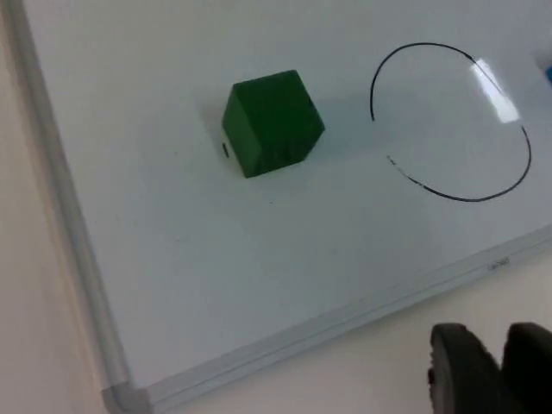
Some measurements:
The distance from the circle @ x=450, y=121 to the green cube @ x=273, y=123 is 0.186 m.
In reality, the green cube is 0.068 m wide.
